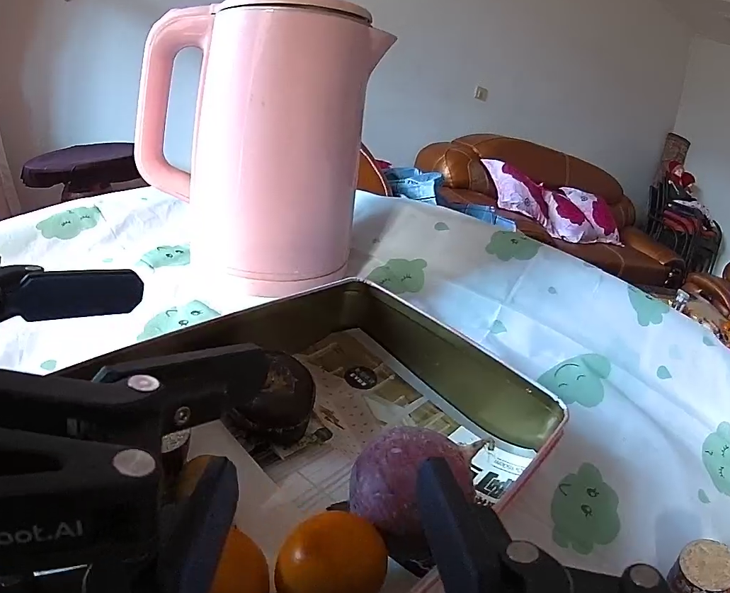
What depth would a depth sensor at the camera report for point 228,144?
about 290 millimetres

Can you tell how far point 403,67 is from the camera?
about 2377 millimetres

which is deeper point 648,446 or point 644,499
point 648,446

